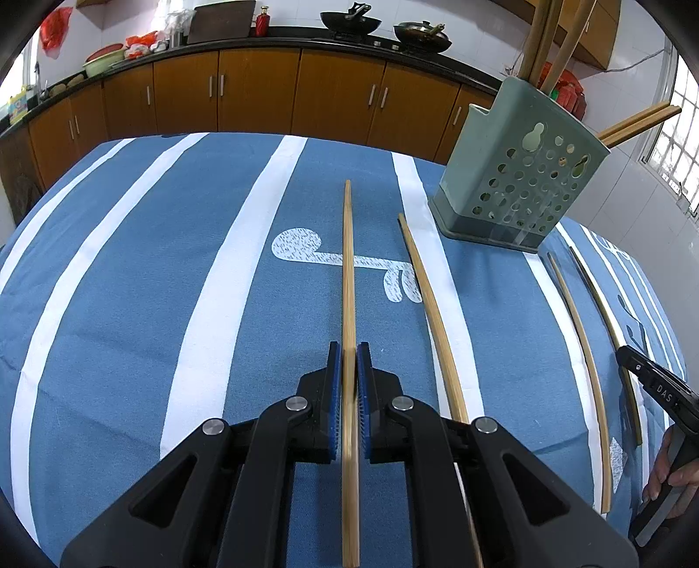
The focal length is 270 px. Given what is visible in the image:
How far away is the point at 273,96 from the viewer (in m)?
0.982

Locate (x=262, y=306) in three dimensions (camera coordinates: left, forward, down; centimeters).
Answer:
(4.6, 13.9, 1.2)

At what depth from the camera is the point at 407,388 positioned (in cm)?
12.5

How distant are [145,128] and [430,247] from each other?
158.8cm

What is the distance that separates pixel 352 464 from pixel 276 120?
1.351 metres

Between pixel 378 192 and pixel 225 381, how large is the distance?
0.198m

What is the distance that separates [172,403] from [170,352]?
0.027 meters

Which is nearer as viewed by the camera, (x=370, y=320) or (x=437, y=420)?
(x=437, y=420)

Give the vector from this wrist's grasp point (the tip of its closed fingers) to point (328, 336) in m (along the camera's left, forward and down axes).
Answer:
(0.010, 0.005, -0.008)

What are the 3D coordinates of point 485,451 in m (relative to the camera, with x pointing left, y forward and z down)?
(-0.034, 0.052, 0.042)

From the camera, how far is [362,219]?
0.669 feet

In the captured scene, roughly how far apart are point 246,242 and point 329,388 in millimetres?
119

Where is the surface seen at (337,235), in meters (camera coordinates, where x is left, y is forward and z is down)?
(0.008, 0.187, -0.034)

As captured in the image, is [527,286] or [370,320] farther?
[527,286]

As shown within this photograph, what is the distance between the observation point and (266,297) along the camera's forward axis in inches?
5.64

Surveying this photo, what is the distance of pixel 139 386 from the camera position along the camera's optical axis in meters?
0.094

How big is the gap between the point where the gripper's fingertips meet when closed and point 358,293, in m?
0.040

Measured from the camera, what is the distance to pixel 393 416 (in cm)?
7.1

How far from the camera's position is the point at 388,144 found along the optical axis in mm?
1222

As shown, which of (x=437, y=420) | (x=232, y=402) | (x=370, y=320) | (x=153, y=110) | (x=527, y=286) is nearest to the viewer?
(x=437, y=420)

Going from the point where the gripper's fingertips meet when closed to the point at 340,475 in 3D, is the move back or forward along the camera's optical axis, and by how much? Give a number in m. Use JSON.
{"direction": "back", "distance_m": 0.038}

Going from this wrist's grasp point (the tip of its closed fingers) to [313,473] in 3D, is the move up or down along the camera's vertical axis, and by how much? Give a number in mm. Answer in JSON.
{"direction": "down", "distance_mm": 44}

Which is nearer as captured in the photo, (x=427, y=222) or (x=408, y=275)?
(x=408, y=275)

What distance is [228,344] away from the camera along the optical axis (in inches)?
4.77

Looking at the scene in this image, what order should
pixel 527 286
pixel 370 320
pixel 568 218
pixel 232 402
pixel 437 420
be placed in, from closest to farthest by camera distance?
pixel 437 420
pixel 232 402
pixel 370 320
pixel 527 286
pixel 568 218

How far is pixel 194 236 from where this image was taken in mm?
161

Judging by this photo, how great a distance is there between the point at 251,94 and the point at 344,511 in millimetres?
1375
